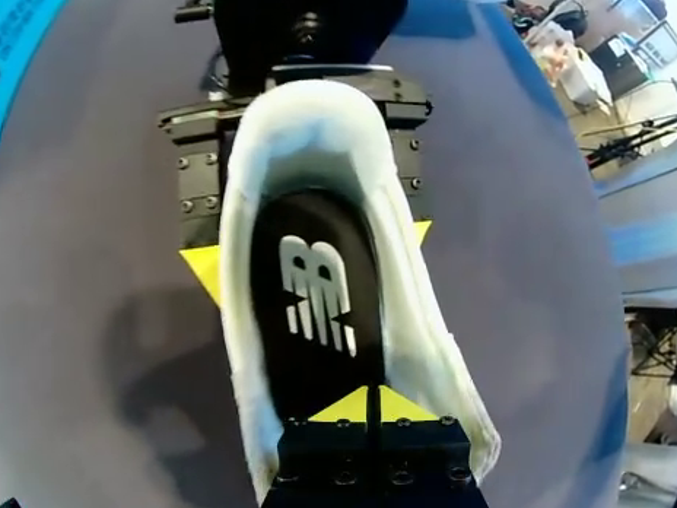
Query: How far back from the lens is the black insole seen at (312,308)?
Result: 12.1 centimeters.
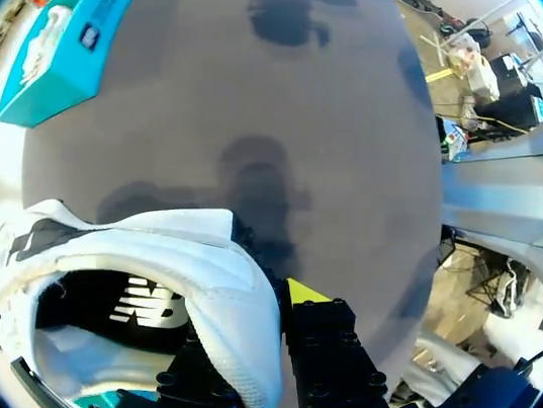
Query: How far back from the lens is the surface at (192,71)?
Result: 27.1 centimeters.
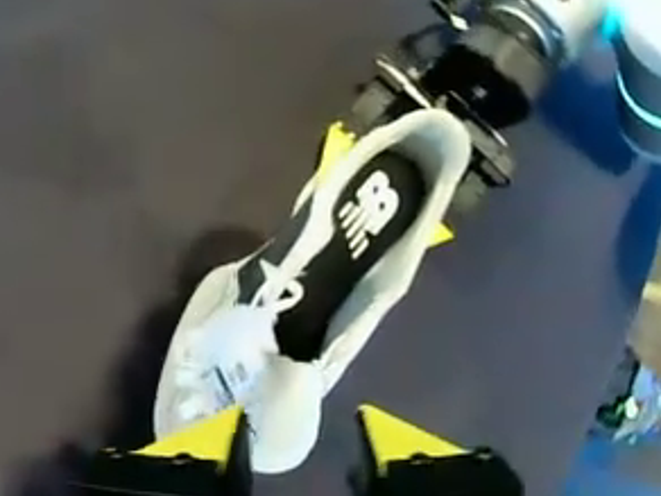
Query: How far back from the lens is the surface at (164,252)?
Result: 33.6 centimeters.
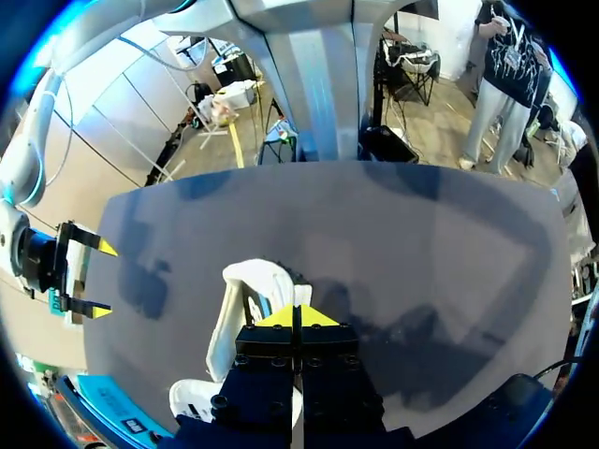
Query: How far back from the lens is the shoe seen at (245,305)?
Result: 21.3 centimeters.
